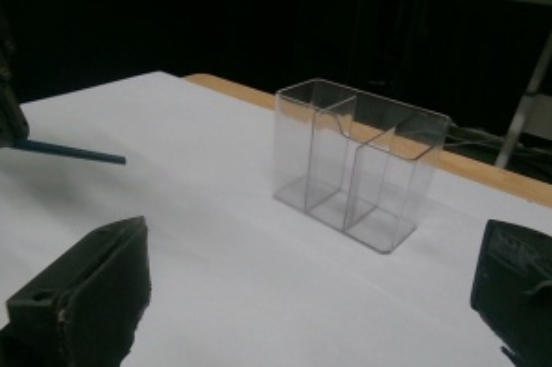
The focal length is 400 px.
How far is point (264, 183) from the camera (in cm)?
40.7
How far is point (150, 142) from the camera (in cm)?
47.0
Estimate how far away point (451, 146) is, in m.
1.981
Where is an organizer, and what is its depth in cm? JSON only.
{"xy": [329, 120], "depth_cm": 30.3}
